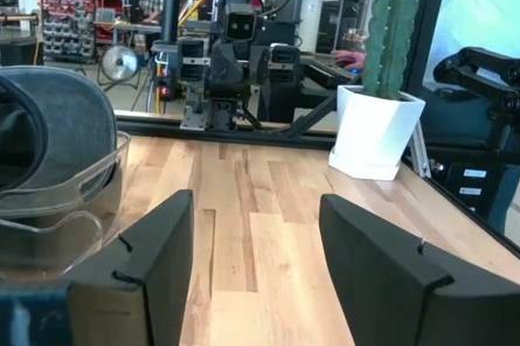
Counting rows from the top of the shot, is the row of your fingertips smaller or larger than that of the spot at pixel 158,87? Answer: larger
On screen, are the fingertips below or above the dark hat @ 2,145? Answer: below
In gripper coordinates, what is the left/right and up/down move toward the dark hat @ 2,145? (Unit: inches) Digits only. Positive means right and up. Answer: -8.5, -2.5
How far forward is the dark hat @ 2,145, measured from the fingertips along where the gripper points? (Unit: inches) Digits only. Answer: 8.9
